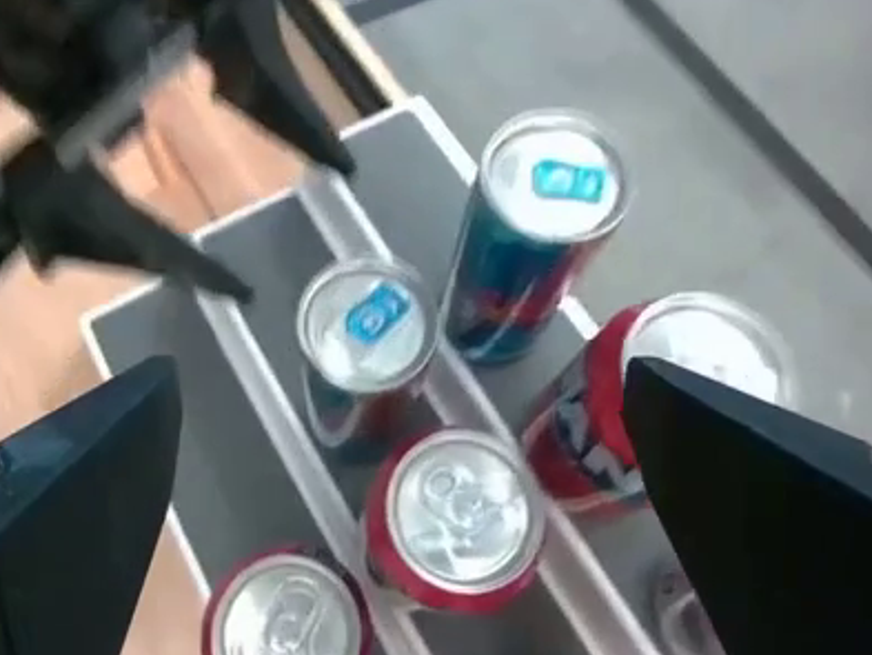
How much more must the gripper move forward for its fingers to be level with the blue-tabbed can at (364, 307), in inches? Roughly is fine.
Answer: 6
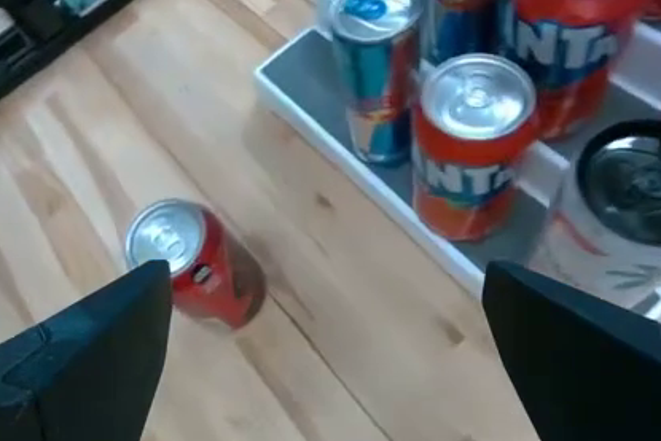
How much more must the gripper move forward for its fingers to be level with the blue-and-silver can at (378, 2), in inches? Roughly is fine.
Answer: 9
